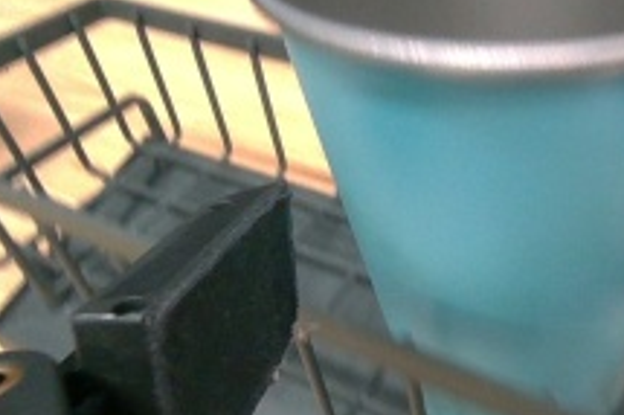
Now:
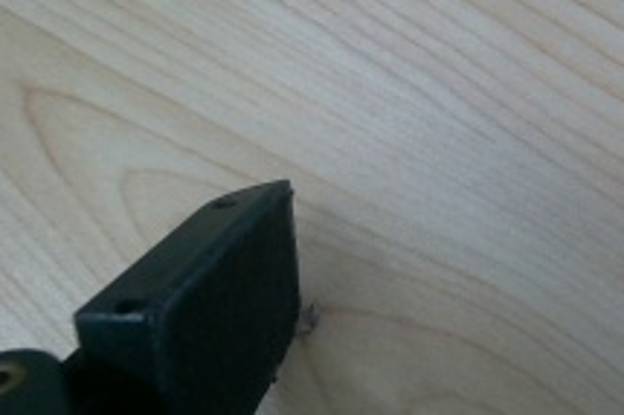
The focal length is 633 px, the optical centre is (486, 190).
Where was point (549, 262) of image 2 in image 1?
out of view
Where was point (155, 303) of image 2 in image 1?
on the gripper
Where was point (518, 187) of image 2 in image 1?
out of view
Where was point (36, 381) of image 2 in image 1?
on the gripper
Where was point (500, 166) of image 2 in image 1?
out of view
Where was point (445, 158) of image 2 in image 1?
out of view
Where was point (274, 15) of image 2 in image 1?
out of view
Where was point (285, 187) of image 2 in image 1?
on the gripper
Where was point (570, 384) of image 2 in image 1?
out of view
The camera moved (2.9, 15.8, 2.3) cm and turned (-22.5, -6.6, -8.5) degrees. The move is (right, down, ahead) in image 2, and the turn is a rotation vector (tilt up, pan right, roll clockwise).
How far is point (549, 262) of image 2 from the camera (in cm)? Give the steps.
In image 1: out of view, so can't triangulate
Depth: about 10.6 cm
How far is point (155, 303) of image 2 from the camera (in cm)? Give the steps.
In image 1: it moves with the camera, so can't triangulate
Depth: about 5.9 cm
